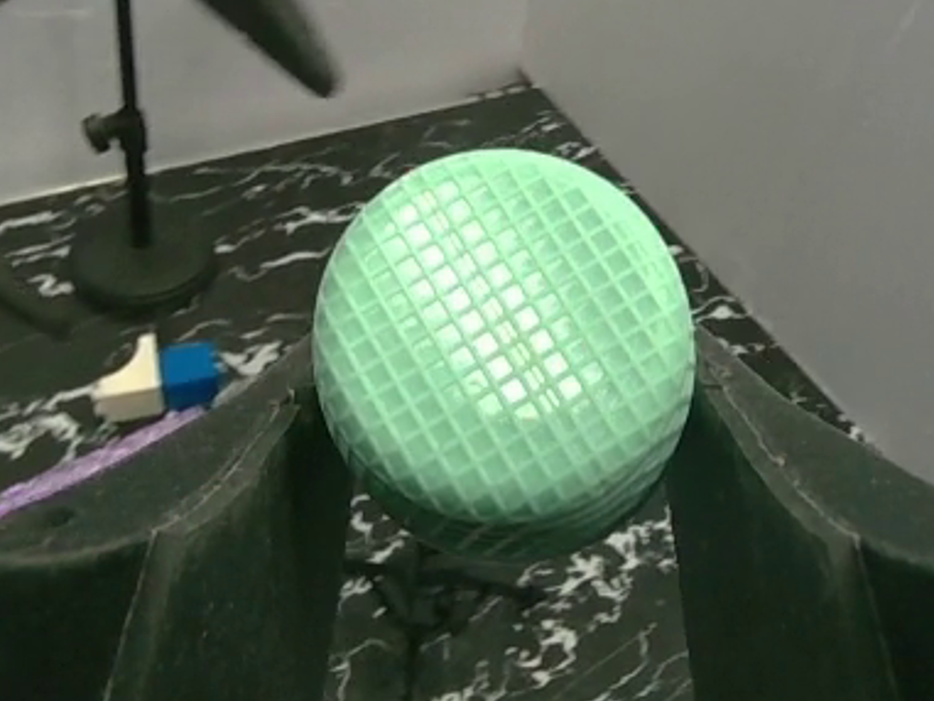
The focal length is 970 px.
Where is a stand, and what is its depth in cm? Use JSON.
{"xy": [138, 265], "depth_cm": 76.1}
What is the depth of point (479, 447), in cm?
9.9
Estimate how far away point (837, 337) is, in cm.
79.7
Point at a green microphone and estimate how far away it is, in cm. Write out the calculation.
Pixel: (508, 334)
Edges: (504, 150), (504, 560)
Size in the image = 560 - 150 = 410 px
True size ≈ 4.6 cm
Distance from the camera = focal length · true size / size in the image = 970 · 4.6 / 410 = 10.9 cm
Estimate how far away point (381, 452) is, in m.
0.101
